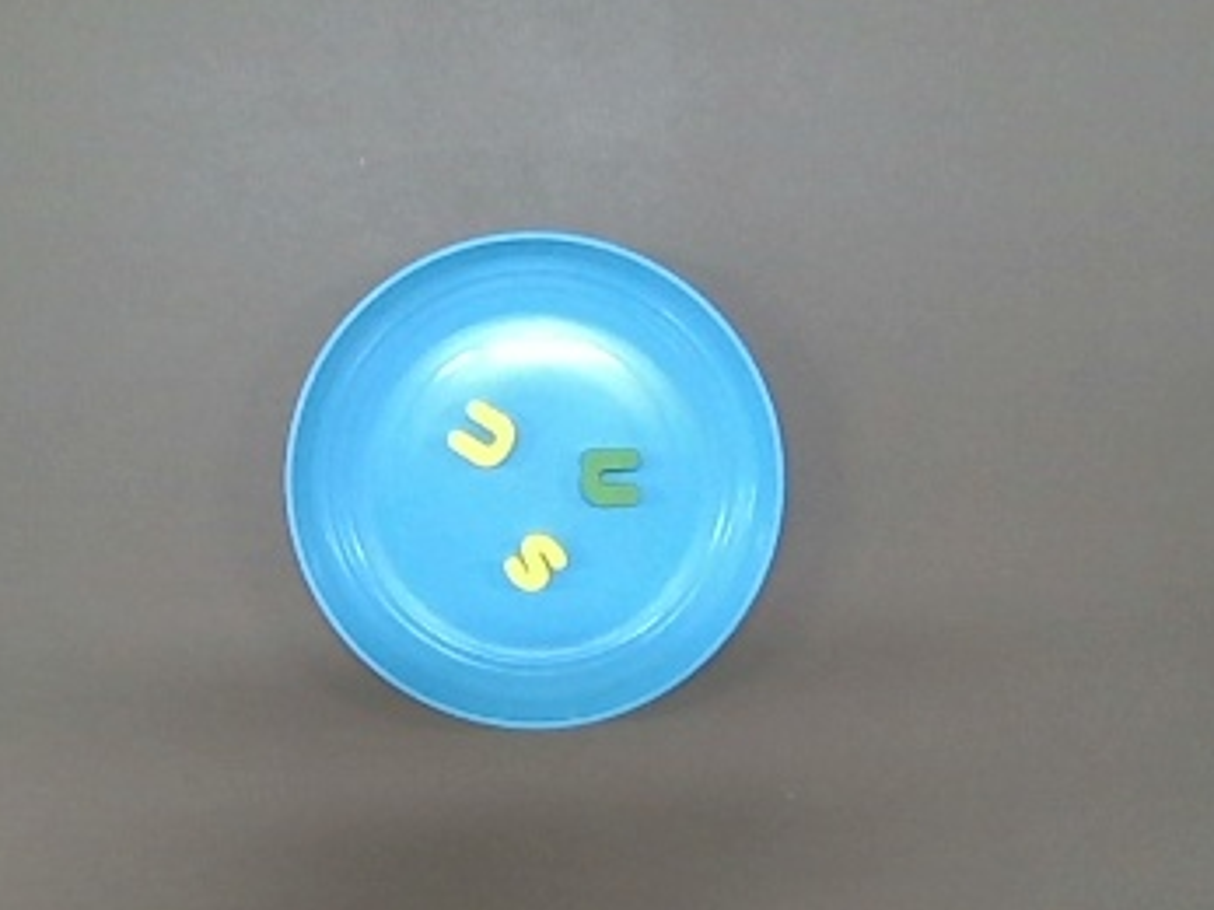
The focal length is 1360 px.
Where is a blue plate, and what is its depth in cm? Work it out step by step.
Location: (369, 561)
Opposite edges: (360, 658), (711, 306)
Size in the image = sqrt((711 - 360)**2 + (658 - 306)**2) = 497 px
Real size ~ 19.8 cm
Depth = focal length * real size / size in the image = 1360 * 19.8 / 497 = 54.2 cm
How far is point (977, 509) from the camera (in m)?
0.566
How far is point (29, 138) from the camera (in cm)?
53.5
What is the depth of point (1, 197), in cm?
54.0
